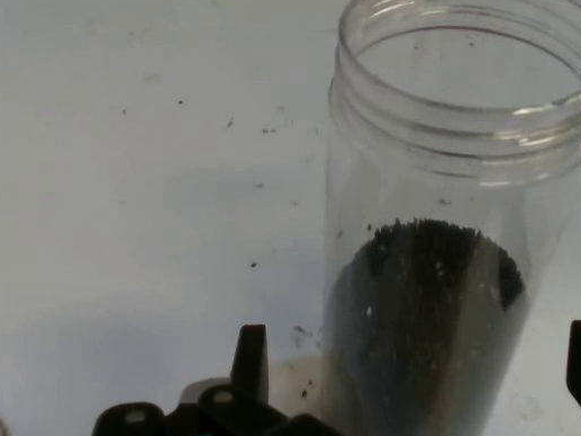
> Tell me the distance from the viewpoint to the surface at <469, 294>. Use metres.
I'd say 0.182 metres.
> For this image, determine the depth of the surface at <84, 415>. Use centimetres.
Approximately 29.3 centimetres.
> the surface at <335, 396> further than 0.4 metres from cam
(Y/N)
N
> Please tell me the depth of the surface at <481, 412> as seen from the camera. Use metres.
Close to 0.242 metres.
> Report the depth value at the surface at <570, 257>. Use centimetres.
The depth is 34.9 centimetres.
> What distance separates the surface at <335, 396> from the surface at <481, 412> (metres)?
It comes to 0.053 metres.
